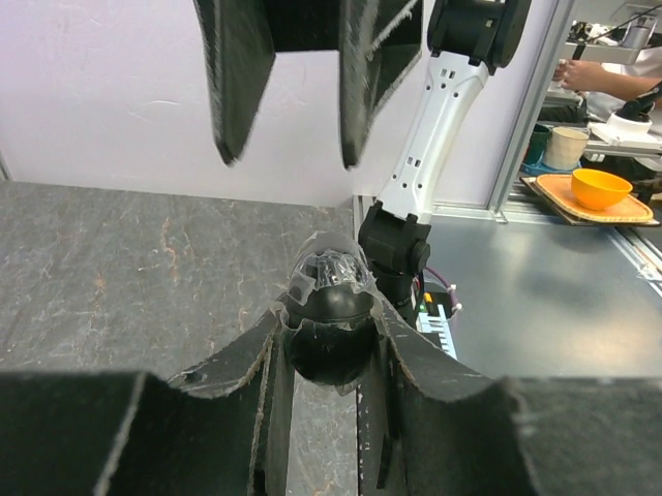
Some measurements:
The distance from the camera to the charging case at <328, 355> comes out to 0.090 m.
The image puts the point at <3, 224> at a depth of 0.666 m.
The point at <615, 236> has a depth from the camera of 0.804 m.
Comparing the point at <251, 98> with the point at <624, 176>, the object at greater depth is the point at <624, 176>.
